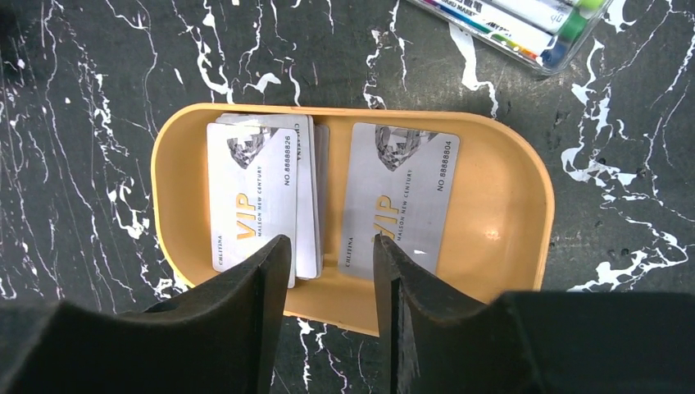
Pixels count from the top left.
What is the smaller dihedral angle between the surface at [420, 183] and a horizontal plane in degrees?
Around 1°.
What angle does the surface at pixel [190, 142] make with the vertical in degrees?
Around 9°.
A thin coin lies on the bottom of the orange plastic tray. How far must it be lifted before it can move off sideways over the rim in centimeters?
Around 3.8 cm.
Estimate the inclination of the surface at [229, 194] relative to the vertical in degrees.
Around 88°.
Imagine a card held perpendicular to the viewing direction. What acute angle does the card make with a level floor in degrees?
Around 22°.
